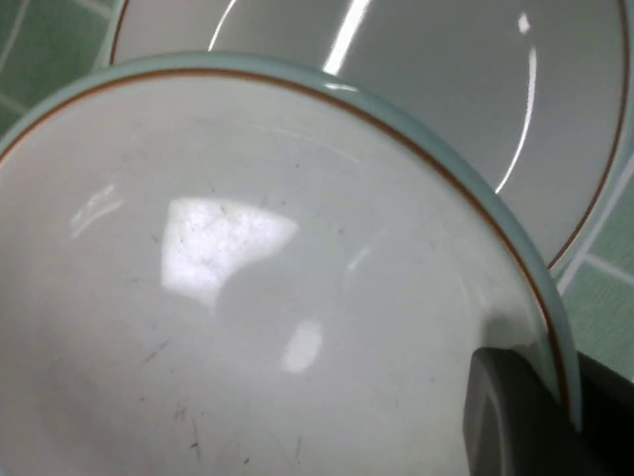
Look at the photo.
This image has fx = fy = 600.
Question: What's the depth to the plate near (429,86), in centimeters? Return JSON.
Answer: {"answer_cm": 20.3}

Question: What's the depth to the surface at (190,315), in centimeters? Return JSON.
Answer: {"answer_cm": 13.1}

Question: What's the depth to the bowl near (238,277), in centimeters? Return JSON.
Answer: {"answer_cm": 12.5}

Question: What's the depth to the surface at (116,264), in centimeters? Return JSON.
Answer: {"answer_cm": 12.9}

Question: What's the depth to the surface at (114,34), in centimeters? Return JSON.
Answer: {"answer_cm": 21.0}

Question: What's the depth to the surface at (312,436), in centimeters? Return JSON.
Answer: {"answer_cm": 13.2}

